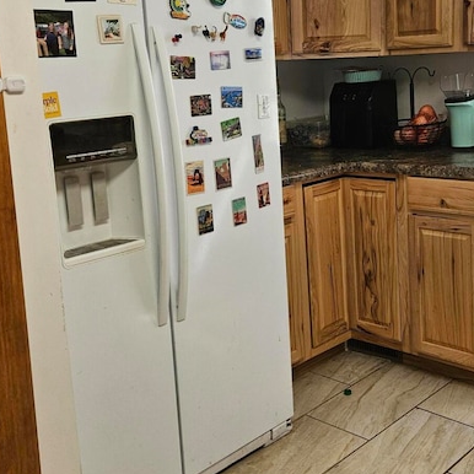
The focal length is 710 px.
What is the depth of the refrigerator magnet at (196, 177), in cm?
215.2
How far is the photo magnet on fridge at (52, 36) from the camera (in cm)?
179.2
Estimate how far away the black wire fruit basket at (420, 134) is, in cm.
318.8
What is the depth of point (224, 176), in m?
2.24
